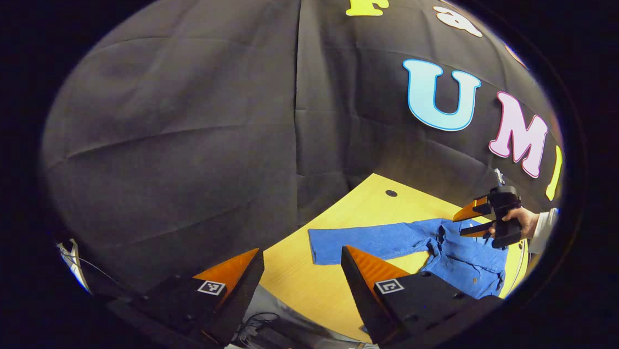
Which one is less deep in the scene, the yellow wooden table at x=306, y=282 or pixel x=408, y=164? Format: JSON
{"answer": "yellow wooden table at x=306, y=282"}
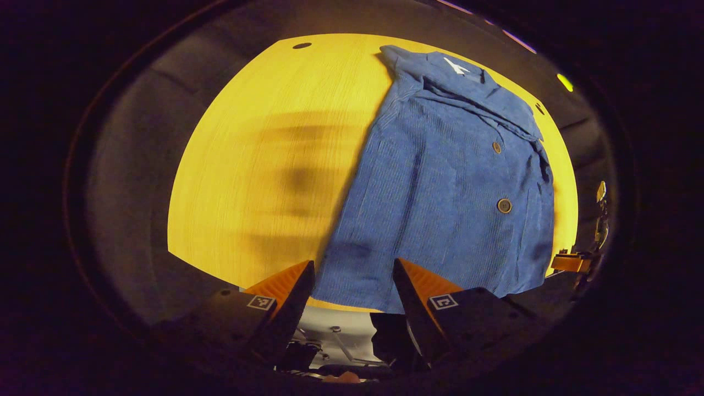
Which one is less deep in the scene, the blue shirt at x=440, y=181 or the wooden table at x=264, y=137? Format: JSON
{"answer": "blue shirt"}
